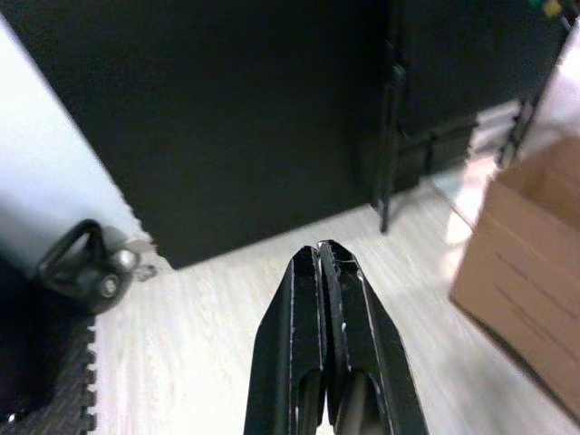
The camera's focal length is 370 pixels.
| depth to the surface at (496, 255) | 68.3cm |
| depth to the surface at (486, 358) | 82.5cm |
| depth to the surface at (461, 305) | 88.3cm |
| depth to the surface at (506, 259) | 66.4cm |
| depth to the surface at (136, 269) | 106.4cm |
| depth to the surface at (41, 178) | 81.4cm |
